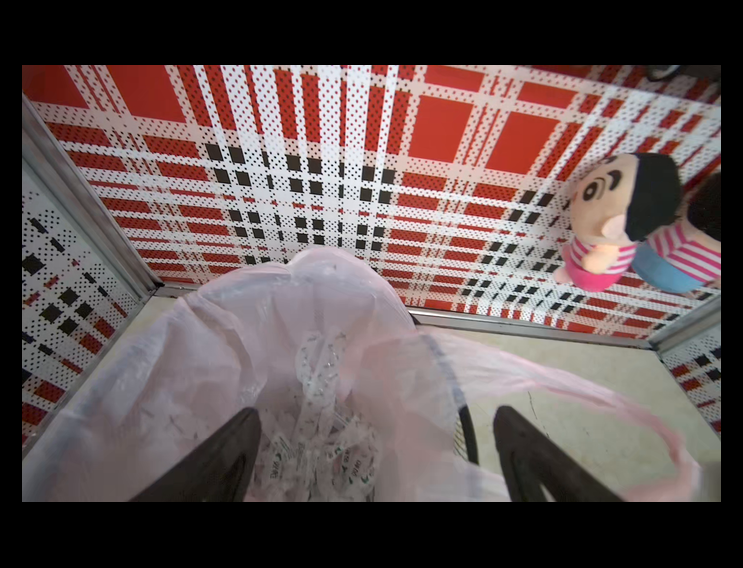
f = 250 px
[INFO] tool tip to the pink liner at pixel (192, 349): 0.16 meters.
